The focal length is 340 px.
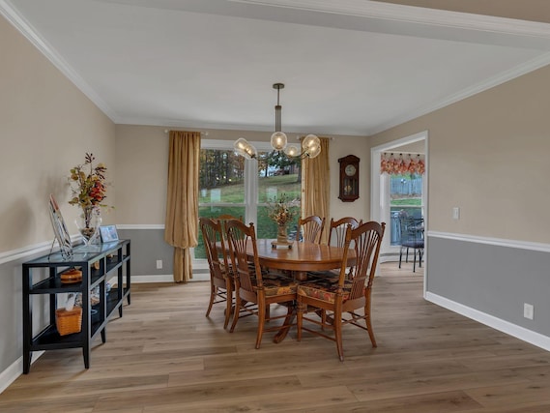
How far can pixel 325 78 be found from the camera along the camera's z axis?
330cm

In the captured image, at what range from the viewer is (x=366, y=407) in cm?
201

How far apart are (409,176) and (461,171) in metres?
3.38

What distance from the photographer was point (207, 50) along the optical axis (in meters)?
2.72

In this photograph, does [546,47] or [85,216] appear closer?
[546,47]

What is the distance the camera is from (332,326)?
2.93 meters

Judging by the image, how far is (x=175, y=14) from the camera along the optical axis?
7.22 feet

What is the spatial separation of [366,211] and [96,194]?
4.11 metres

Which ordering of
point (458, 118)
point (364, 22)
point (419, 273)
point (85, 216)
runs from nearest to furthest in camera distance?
point (364, 22) < point (85, 216) < point (458, 118) < point (419, 273)

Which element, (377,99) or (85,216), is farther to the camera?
(377,99)

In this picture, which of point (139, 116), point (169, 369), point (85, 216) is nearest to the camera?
point (169, 369)

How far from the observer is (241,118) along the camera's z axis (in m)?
4.82

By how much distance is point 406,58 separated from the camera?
9.35ft

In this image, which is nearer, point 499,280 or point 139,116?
point 499,280

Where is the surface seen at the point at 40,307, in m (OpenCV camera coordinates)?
(-1.82, 0.78, 2.65)

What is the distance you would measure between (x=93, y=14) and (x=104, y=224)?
9.16ft

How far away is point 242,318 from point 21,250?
6.59 ft

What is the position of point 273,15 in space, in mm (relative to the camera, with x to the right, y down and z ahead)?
(-9, -938, 1682)

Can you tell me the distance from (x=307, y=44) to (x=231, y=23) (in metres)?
0.61

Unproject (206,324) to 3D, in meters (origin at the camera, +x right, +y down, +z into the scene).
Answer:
(-0.67, 1.15, 3.34)

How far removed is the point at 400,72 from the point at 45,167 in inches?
124

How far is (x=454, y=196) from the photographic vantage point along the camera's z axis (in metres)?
3.84

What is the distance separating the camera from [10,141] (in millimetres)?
2188
